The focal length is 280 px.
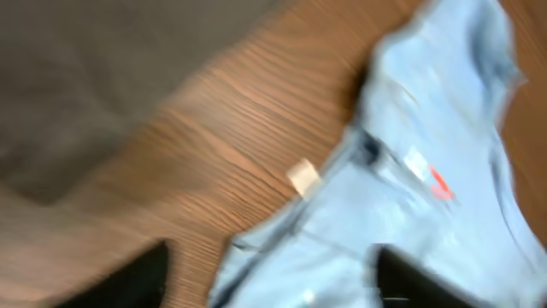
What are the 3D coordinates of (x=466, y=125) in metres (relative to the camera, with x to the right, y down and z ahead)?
(0.252, -0.039, 0.361)

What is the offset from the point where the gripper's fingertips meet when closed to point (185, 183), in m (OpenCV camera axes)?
(-0.072, -0.010, 0.130)

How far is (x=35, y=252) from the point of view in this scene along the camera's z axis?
19.1cm

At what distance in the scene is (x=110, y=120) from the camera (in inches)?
5.47

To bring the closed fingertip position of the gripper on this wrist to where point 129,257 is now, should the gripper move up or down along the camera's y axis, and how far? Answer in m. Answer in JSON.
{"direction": "down", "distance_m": 0.047}

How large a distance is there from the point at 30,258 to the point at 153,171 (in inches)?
3.89

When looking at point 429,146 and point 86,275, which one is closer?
point 86,275

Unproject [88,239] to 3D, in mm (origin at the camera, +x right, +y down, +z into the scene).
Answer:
(-138, 63, 204)

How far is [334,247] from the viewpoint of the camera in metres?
0.301

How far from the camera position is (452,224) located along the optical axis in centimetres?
39.3

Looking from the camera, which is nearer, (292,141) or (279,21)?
(279,21)

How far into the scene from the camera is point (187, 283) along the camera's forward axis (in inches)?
9.54

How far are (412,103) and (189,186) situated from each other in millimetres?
255

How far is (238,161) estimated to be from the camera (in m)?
0.240

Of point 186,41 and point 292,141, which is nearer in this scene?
point 186,41

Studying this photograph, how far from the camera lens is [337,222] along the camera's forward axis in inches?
11.60

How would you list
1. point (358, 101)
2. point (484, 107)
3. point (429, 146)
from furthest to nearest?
point (484, 107) → point (429, 146) → point (358, 101)

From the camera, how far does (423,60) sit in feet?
1.004

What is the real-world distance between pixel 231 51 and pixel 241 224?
0.149 metres

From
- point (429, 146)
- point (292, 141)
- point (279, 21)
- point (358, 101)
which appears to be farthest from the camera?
point (429, 146)

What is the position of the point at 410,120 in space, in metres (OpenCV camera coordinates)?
(0.155, -0.039, 0.315)

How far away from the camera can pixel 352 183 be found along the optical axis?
294 mm

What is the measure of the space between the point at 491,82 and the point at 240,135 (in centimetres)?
34.8

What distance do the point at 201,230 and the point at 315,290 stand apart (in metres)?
0.151

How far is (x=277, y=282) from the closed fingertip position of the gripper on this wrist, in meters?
0.206

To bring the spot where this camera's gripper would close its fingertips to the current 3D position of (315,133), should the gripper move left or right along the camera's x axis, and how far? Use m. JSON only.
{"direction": "right", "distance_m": 0.040}

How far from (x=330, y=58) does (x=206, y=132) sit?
0.133 metres
